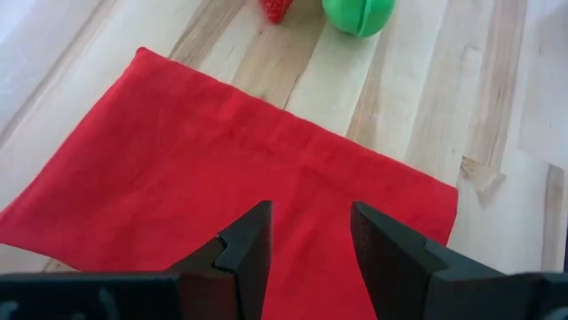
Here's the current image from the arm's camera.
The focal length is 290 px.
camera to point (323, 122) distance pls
21.0 cm

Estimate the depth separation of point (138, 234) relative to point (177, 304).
12.6 cm

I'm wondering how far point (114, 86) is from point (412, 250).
18.0 cm

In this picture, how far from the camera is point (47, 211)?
14.6 cm

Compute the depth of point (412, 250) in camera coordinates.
6.8 cm

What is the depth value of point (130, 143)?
16.8 cm

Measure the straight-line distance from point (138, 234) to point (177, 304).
14.6 cm

